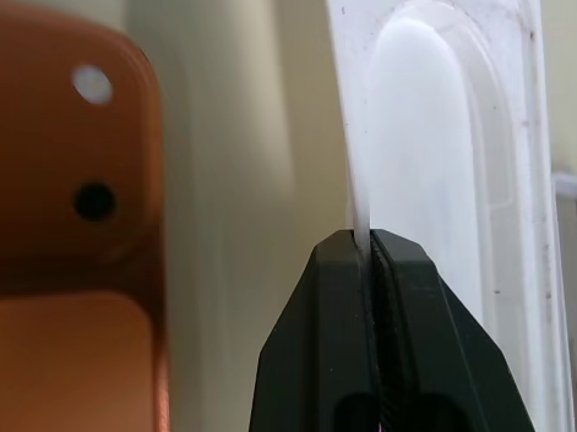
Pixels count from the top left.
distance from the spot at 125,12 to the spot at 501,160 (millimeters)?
117 millimeters.

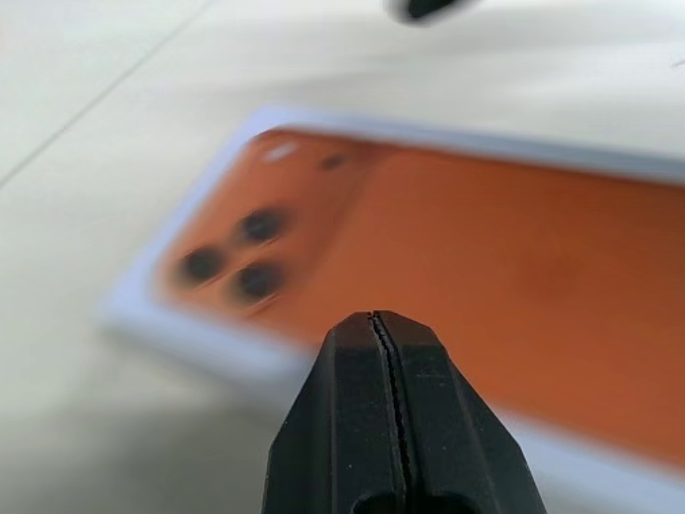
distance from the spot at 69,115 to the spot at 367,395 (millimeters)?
319 millimeters.

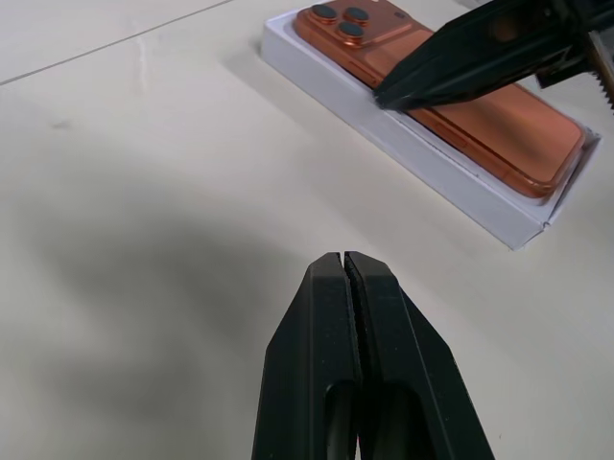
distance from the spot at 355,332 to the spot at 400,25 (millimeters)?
210 millimeters.

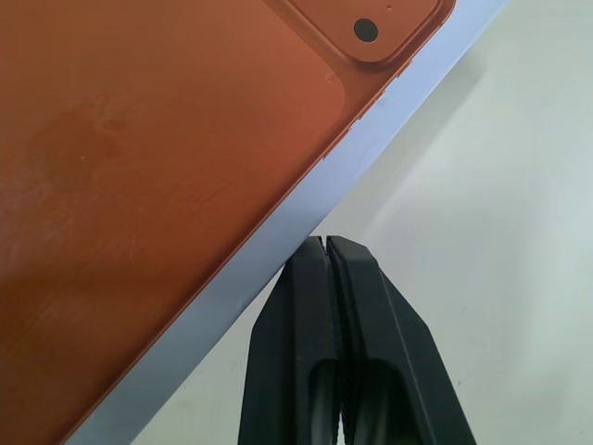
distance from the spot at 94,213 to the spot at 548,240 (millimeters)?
162 millimeters.

